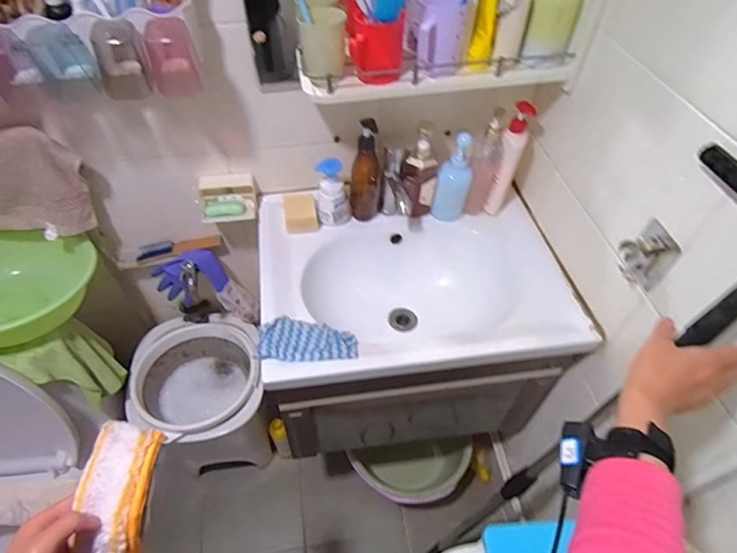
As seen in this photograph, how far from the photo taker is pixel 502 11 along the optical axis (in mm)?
768

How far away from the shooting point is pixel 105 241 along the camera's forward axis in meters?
1.103

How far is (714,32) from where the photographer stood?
608mm

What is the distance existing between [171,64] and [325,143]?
36.6 cm

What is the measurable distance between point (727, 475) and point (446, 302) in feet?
1.858

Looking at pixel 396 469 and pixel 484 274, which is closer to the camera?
pixel 484 274

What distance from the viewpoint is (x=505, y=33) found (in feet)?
2.593

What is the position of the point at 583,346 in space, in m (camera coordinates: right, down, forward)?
(0.385, 0.125, 0.846)

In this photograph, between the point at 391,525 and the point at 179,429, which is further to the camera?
the point at 391,525

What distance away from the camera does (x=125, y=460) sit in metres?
0.440

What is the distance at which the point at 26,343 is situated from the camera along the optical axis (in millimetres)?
895

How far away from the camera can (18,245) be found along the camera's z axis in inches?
39.03

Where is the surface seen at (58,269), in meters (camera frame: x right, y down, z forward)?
(-0.721, -0.017, 1.026)

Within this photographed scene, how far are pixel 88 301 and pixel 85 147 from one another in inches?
16.81

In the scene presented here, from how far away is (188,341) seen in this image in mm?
1295

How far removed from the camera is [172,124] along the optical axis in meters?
0.896

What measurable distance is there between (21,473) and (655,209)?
1.404 meters

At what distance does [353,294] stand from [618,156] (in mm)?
590

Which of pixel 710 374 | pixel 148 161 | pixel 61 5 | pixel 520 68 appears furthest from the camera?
pixel 148 161

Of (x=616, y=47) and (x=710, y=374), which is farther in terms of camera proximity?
(x=616, y=47)

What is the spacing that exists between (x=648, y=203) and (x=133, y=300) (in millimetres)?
1186

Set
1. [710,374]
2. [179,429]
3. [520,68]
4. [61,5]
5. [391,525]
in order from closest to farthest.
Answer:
[710,374]
[61,5]
[520,68]
[179,429]
[391,525]

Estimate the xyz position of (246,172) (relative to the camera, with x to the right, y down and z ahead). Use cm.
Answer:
(-28.0, -23.7, 103.3)
